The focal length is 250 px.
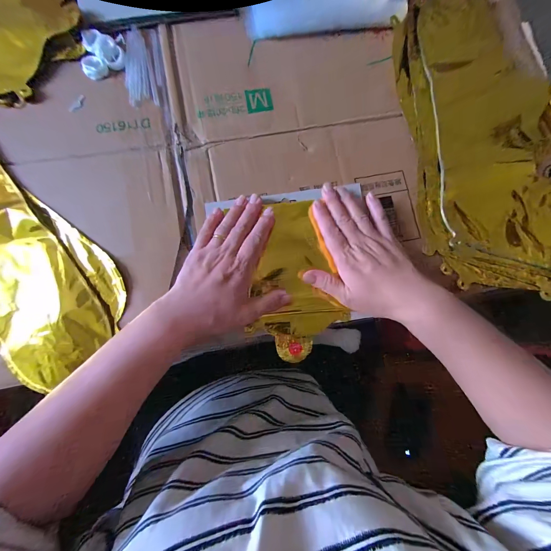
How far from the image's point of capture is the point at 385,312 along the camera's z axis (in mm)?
258

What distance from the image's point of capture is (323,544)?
15.5cm

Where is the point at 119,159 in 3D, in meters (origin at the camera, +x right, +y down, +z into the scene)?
(-0.185, -0.138, 0.298)

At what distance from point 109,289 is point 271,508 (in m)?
0.256

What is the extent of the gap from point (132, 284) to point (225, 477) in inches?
8.36

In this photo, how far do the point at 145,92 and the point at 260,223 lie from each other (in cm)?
23.4

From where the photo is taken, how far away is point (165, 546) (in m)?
0.151

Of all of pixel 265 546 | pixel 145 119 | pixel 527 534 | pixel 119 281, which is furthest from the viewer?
pixel 145 119

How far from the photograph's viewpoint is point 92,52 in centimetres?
31.8

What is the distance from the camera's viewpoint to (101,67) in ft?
1.044

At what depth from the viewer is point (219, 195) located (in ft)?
1.000

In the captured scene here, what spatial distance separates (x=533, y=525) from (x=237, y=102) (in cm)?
48.5

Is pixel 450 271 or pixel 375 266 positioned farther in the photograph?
pixel 450 271

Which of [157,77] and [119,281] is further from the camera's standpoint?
[157,77]

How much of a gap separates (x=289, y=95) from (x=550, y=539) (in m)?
0.472

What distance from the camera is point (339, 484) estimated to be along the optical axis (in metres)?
0.192

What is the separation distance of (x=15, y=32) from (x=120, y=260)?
32.7 cm

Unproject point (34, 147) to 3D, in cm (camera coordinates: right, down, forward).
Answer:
(-28.2, -15.0, 29.3)

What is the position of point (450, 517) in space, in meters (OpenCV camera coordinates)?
(0.135, 0.186, 0.193)

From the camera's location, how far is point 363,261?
0.266m

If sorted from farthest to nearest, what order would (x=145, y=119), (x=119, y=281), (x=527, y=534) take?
(x=145, y=119), (x=119, y=281), (x=527, y=534)

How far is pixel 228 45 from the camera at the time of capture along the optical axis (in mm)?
331

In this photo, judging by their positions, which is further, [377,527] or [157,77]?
[157,77]
